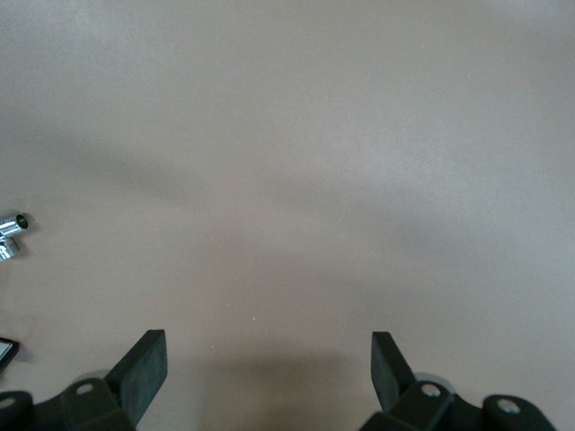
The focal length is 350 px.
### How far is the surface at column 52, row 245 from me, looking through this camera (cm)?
~34.2 centimetres

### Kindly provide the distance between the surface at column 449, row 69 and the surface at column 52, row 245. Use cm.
~43.5 centimetres

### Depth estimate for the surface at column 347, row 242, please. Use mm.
~390 millimetres

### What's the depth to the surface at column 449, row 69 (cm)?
~35.0 centimetres

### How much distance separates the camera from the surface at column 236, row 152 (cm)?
~34.2 centimetres

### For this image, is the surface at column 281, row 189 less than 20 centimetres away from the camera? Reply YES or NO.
NO

